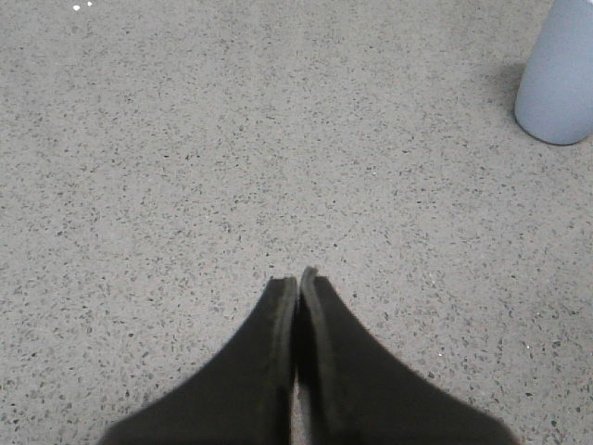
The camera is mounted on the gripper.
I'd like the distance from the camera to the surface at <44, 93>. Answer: Approximately 0.335 metres.
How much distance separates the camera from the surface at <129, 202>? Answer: Estimated at 0.283 metres.
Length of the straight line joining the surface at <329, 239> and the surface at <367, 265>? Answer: The distance is about 0.028 metres.
